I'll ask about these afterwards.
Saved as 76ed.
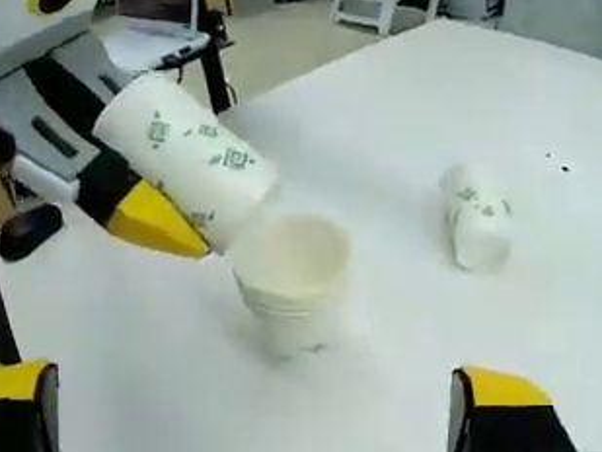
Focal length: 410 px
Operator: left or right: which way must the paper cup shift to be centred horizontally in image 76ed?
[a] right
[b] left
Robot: a
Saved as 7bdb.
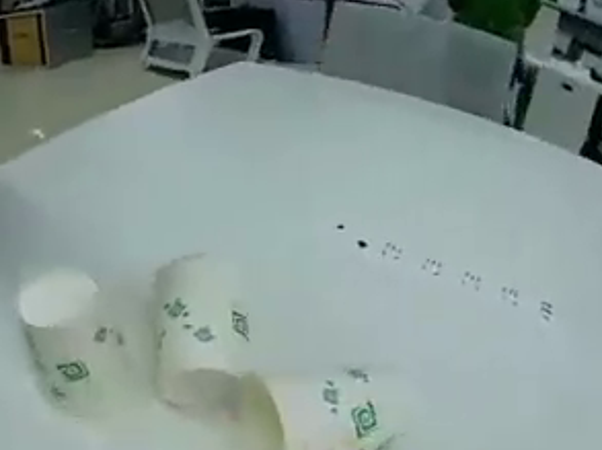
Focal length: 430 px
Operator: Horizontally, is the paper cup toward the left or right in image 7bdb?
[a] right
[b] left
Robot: b
